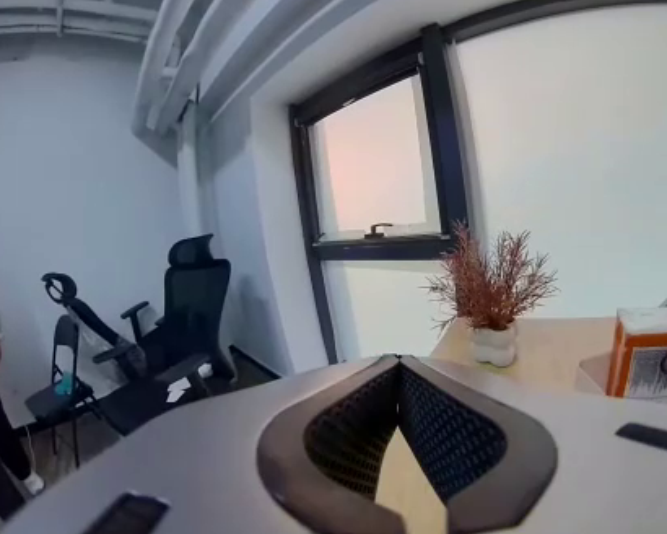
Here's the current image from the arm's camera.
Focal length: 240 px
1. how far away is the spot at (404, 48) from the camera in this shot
Around 773 mm.
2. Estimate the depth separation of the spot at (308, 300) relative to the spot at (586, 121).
Around 1103 mm.
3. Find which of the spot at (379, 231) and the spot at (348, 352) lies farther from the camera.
The spot at (348, 352).
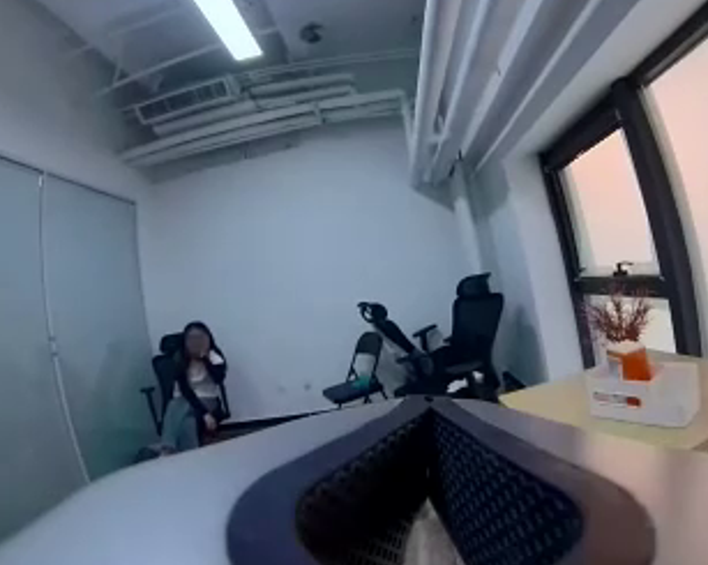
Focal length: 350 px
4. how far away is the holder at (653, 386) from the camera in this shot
Around 574 mm.
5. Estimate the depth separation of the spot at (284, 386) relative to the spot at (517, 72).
Around 2010 mm.
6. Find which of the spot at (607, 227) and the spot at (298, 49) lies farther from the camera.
The spot at (298, 49).
